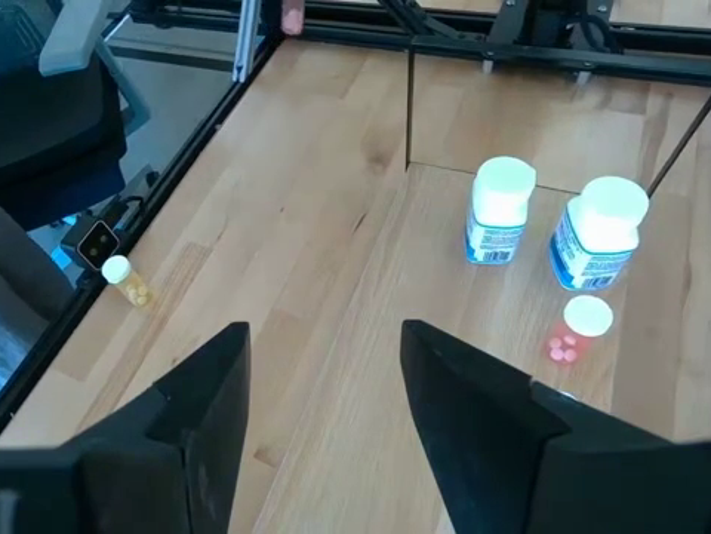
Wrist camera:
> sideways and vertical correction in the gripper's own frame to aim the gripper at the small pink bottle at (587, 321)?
Right 7.1 inches and down 3.3 inches
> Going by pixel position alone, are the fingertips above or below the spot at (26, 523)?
Above
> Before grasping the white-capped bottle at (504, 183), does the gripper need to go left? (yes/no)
No
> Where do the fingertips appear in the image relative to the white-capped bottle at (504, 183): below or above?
Below
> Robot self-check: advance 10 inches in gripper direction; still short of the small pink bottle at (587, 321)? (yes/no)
No
